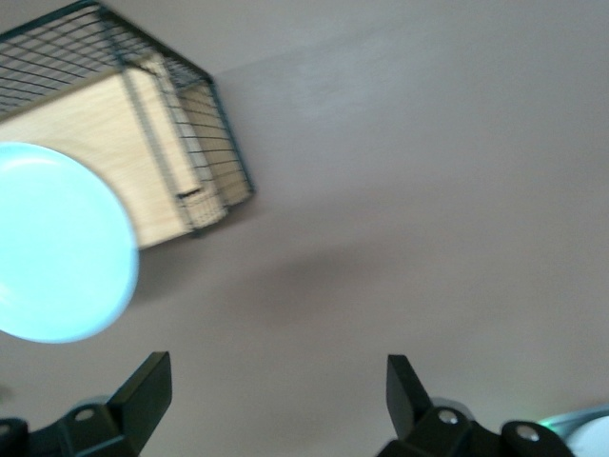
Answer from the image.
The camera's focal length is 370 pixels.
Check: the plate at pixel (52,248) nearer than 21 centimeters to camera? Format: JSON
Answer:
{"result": false}
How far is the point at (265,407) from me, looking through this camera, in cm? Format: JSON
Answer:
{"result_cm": 57}
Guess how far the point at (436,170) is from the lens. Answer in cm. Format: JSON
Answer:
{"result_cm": 48}
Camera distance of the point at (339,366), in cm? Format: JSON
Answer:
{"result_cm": 55}
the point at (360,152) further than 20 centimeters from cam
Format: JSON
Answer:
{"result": true}
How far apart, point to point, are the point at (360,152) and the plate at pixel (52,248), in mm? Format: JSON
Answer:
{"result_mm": 354}
